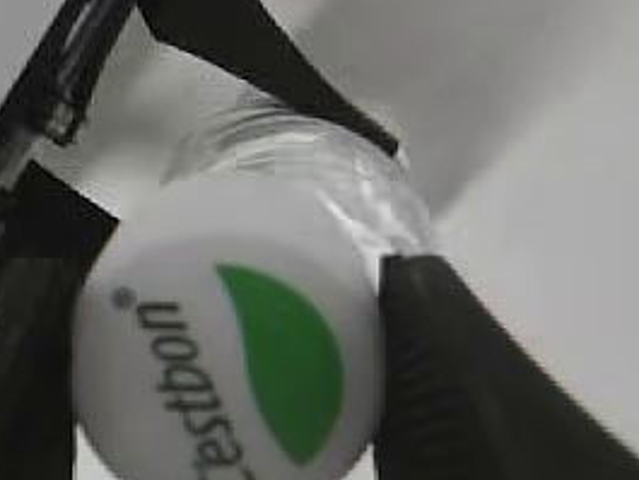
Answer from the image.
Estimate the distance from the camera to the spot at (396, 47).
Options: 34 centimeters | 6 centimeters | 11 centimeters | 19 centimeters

34 centimeters

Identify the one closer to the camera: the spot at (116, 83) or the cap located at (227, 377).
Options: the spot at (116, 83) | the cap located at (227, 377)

the cap located at (227, 377)

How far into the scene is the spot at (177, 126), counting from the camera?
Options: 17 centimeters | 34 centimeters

34 centimeters

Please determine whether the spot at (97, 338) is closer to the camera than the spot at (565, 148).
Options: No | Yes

Yes

